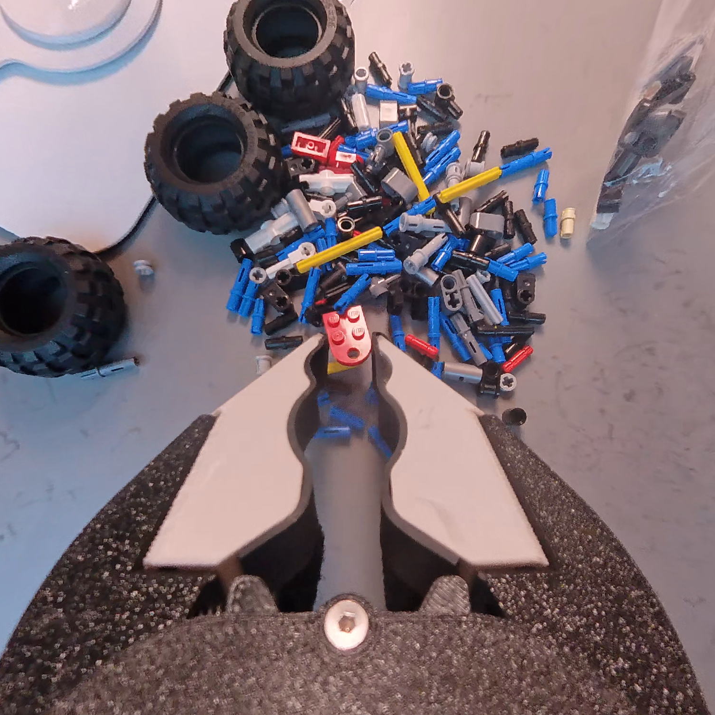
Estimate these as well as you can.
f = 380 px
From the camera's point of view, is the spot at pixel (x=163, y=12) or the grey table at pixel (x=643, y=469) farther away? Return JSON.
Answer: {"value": "spot at pixel (x=163, y=12)"}
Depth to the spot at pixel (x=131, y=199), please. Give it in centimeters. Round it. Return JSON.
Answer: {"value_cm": 18}
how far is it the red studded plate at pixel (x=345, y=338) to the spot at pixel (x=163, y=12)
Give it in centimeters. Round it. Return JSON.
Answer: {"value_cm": 19}
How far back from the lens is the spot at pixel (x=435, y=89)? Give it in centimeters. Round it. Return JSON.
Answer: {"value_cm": 19}
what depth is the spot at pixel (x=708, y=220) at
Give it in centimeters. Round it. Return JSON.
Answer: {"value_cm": 18}
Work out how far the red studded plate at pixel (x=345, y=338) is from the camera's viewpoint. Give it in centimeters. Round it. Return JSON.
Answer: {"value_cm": 15}
